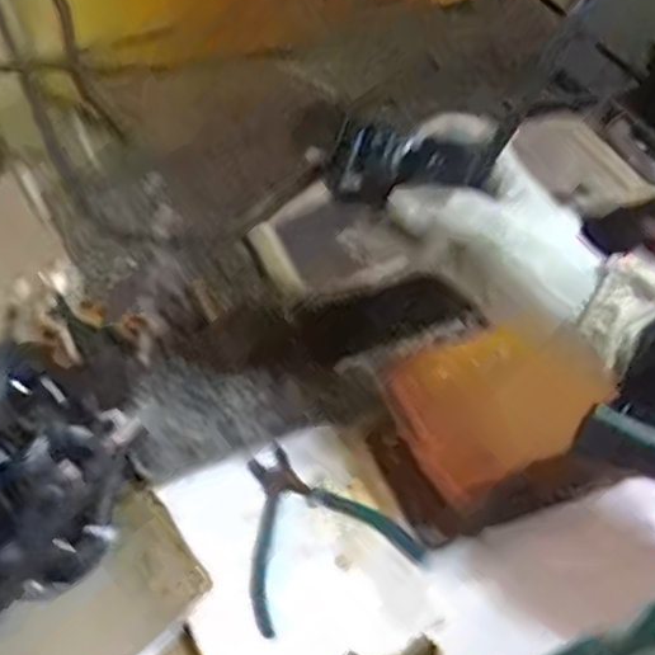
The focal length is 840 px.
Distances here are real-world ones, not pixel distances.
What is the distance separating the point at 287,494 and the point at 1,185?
1.446 feet

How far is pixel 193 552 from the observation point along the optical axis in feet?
1.973

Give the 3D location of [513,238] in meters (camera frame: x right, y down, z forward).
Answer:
(0.100, -0.048, 0.453)

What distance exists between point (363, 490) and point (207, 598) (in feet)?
0.461

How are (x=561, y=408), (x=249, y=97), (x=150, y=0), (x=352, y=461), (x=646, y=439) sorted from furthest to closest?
(x=150, y=0) → (x=249, y=97) → (x=352, y=461) → (x=561, y=408) → (x=646, y=439)

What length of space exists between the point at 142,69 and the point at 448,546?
710 mm

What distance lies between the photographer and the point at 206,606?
22.91 inches

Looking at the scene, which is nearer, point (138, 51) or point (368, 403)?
point (368, 403)

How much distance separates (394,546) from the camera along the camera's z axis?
60.6 cm

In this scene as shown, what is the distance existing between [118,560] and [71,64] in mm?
616

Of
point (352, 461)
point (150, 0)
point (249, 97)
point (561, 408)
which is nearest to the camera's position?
point (561, 408)

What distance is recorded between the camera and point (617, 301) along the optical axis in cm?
43.8

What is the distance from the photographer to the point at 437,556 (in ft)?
1.953

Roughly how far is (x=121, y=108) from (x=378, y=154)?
0.668 meters

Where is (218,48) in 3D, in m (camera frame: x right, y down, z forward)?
(-0.132, -0.338, 1.039)

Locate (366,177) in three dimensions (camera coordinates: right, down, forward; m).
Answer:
(0.022, -0.084, 0.476)

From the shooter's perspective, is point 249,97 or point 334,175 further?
point 249,97

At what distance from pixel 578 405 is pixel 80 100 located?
2.375 ft

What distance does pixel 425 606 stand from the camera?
0.571 metres

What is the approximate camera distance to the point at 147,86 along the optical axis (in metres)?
1.037

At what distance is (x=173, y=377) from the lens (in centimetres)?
71.4

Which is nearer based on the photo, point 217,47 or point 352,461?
point 352,461

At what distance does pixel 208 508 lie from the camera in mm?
631
